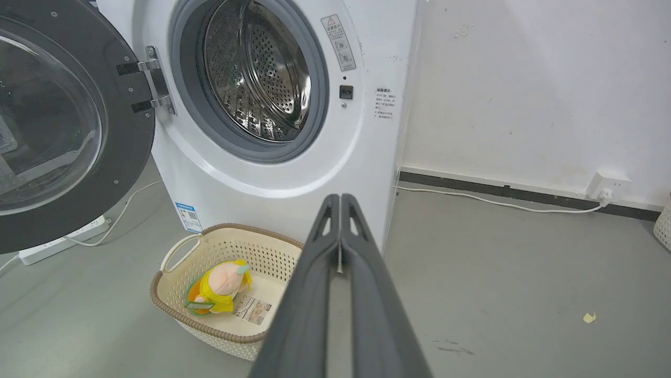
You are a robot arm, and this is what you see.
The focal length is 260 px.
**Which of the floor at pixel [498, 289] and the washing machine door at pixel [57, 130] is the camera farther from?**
Of the floor at pixel [498, 289] and the washing machine door at pixel [57, 130], the more remote from the camera is the floor.

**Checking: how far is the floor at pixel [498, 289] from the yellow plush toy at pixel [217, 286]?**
The estimated distance from the yellow plush toy at pixel [217, 286] to the floor at pixel [498, 289] is 26.6 inches.

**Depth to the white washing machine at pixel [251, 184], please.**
The white washing machine at pixel [251, 184] has a depth from the camera of 24.0 inches.

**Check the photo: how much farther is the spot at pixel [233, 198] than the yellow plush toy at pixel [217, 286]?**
From the viewpoint, the spot at pixel [233, 198] is farther than the yellow plush toy at pixel [217, 286] by approximately 4.6 inches.

